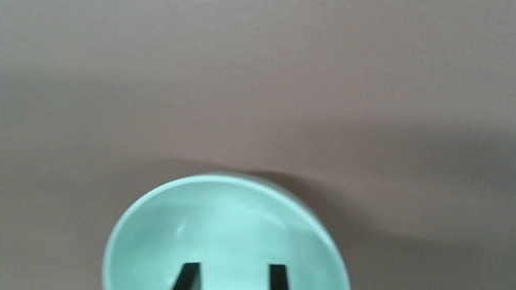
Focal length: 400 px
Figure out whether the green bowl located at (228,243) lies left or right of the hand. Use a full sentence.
To reach the green bowl located at (228,243), the hand has to go left.
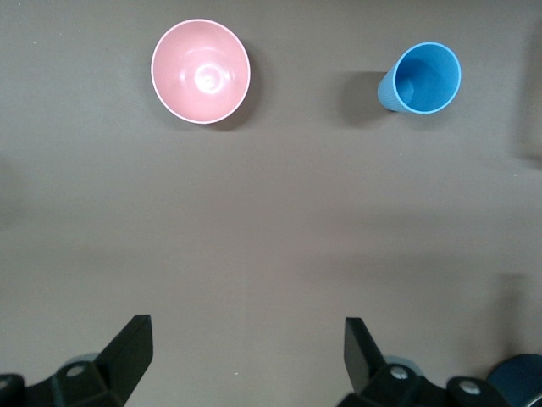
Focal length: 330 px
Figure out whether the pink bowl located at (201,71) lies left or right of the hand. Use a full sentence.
To reach the pink bowl, the hand has to go left.
